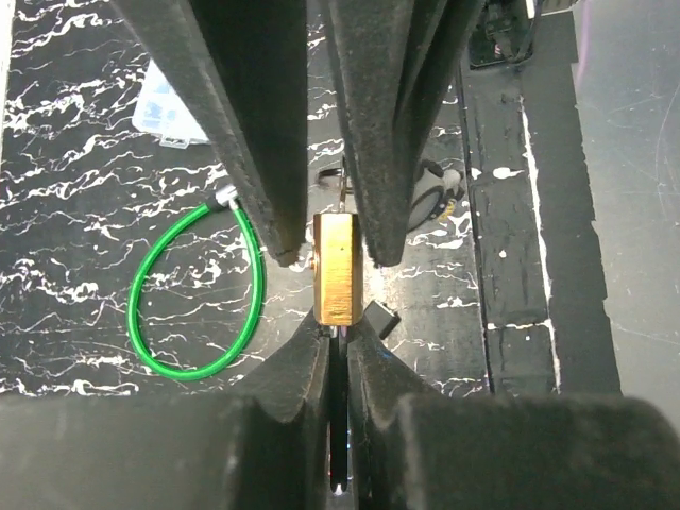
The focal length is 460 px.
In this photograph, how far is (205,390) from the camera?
0.556 metres

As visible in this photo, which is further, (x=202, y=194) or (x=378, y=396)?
(x=202, y=194)

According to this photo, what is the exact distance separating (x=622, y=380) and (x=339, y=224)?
1.462 ft

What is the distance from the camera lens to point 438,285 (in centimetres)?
50.1

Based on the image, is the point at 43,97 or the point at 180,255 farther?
the point at 43,97

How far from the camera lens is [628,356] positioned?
0.436m

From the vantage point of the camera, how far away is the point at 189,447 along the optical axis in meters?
0.031

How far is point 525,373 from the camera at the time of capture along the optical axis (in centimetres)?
46.2

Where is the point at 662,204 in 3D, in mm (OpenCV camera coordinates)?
(323, -50, 451)

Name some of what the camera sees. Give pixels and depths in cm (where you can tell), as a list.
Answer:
- clear plastic box (169, 106)
- black taped strip (520, 211): 49.1 cm
- green cable shackle (190, 298)
- brass padlock (339, 271): 10.9 cm

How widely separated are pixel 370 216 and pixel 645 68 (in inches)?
20.79

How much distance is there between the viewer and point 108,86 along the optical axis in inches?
27.12

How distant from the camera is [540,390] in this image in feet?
1.494

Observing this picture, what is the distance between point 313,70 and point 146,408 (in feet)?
2.003

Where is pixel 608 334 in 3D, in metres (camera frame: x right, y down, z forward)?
(0.264, 0.078, 0.445)

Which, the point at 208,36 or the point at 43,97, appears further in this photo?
the point at 43,97

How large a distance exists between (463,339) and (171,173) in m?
0.436

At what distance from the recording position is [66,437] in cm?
3.2
